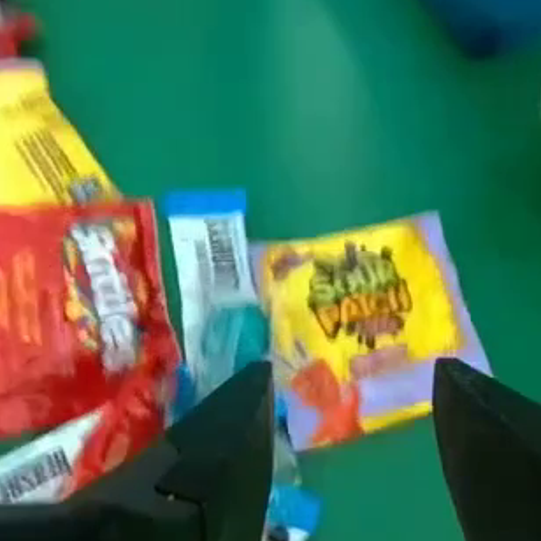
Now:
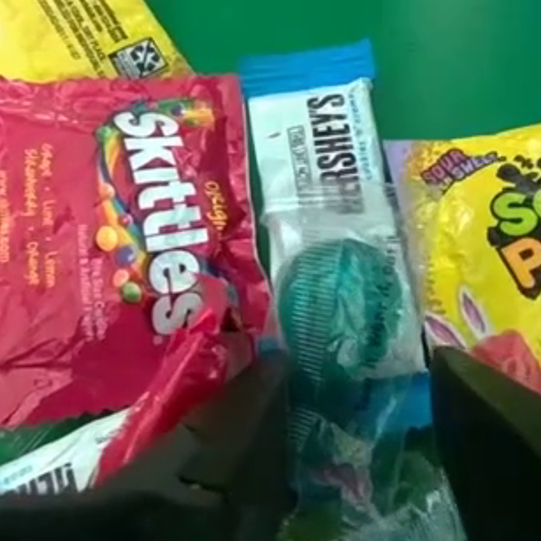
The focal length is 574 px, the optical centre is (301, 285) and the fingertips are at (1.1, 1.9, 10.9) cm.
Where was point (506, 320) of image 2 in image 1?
[318, 352]
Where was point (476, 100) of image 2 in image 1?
[304, 212]
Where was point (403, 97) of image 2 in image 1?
[261, 208]
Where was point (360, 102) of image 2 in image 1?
[238, 223]
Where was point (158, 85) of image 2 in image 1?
[99, 213]
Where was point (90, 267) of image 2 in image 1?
[62, 329]
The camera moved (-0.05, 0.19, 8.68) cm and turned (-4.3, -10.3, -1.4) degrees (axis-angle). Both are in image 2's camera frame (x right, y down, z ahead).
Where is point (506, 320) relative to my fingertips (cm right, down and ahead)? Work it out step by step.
Match in image 1: (318, 352)
Lens distortion: small
With the camera's turn undone = (318, 352) rotated by (4.3, 10.3, 1.4) degrees = (421, 311)
Parallax in x = 421 - 506 = -85 px
Pixels from centre = 421 - 301 = 120 px
Depth = (focal length × move right - pixels from centre × move ahead) / parallax = (574 × (-0.05) - 120 × 8.68) / (-85) = (-28.7 - 1041.6) / (-85) = -1070.3 / (-85) = 12.6 cm
Right of the camera = (x - centre x) × depth / focal length = (506 - 301) × 12.6 / 574 = 4.5 cm
Down from the camera = (y - centre y) × depth / focal length = (320 - 285) × 12.6 / 574 = 0.8 cm
From the fingertips = (right, down, depth) - fingertips = (4.5, 0.8, 12.6) - (1.1, 1.9, 10.9) = (3.4, -1.1, 1.7) cm
Is that point where the fingertips would close? no
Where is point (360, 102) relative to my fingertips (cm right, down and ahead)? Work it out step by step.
Match in image 1: (238, 223)
Lens distortion: small
With the camera's turn undone = (238, 223) rotated by (4.3, 10.3, 1.4) degrees = (343, 179)
Parallax in y = 179 - 102 = 77 px
Pixels from centre = 179 - 285 = -106 px
Depth = (focal length × move down - pixels from centre × move ahead) / parallax = (574 × 0.19 - (-106) × 8.68) / 77 = (109.06 - (-920.08)) / 77 = 1029.14 / 77 = 13.4 cm
Right of the camera = (x - centre x) × depth / focal length = (360 - 301) × 13.4 / 574 = 1.4 cm
Down from the camera = (y - centre y) × depth / focal length = (102 - 285) × 13.4 / 574 = -4.3 cm
From the fingertips = (right, down, depth) - fingertips = (1.4, -4.3, 13.4) - (1.1, 1.9, 10.9) = (0.3, -6.2, 2.5) cm
Is that point where the fingertips would close? no
